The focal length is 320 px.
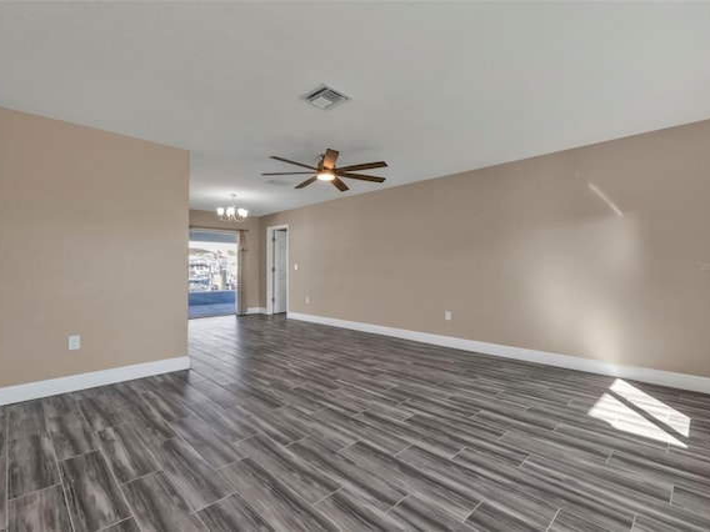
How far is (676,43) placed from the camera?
216cm

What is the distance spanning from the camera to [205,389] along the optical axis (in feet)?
10.3

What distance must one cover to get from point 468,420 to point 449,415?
148 millimetres

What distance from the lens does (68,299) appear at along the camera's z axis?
3027 mm

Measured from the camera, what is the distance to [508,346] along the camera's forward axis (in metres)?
4.39

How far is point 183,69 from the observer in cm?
227

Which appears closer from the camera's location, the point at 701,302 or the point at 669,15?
the point at 669,15

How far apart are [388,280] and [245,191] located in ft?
10.1

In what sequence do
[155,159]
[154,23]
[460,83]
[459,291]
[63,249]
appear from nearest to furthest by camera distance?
[154,23]
[460,83]
[63,249]
[155,159]
[459,291]

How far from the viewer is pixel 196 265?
13089 millimetres

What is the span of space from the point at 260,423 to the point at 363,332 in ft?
12.2

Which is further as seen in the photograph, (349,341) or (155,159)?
(349,341)

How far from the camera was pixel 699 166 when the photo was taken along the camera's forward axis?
3.23 metres

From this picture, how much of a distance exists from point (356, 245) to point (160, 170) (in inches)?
141

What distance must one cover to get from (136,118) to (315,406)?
3149 mm

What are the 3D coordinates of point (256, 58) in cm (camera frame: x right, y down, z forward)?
(-68, -142, 217)

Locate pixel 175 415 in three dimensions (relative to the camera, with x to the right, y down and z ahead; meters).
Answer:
(-1.46, 1.21, 2.55)

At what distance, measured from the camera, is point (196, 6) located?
1.74 meters

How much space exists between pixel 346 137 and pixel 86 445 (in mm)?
3438

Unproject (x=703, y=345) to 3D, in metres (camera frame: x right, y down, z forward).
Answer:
(3.32, 0.76, 3.20)

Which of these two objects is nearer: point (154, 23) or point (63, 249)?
point (154, 23)

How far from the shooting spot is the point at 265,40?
2.01m

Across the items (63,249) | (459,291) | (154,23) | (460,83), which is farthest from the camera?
(459,291)
